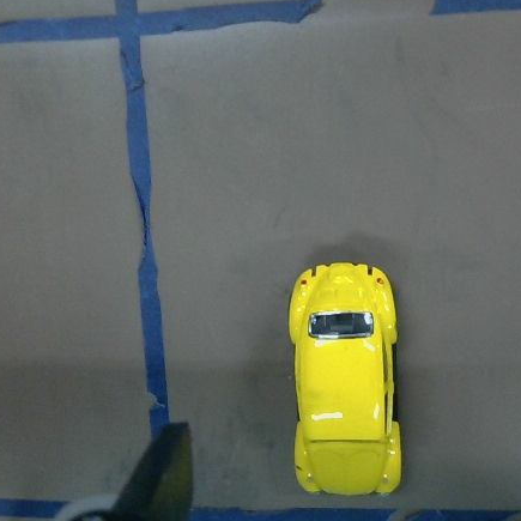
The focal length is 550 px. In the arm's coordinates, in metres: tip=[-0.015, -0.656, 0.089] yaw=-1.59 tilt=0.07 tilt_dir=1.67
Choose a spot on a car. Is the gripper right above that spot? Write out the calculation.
Car: at (341, 302)
Where the gripper would land: (358, 365)
Offset right in the image: about -0.006 m
Offset up in the image: about 0.023 m
Image right, in the arm's axes = (cos(yaw), sin(yaw)) = (cos(-1.59), sin(-1.59)) = (-0.019, -1.000)
Image up, in the arm's axes = (-sin(yaw), cos(yaw)) = (1.000, -0.019)
Move = offset right * image right + offset up * image up = -0.006 * (-0.019, -1.000) + 0.023 * (1.000, -0.019) = (0.023, 0.006) m
Target = tip + move = (-0.015, -0.656) + (0.023, 0.006) = (0.008, -0.650) m
Distance to move = sqrt(0.023^2 + 0.006^2) = 0.024 m
Lined up (within 0.02 m)? 0.024 >= 0.02, so no
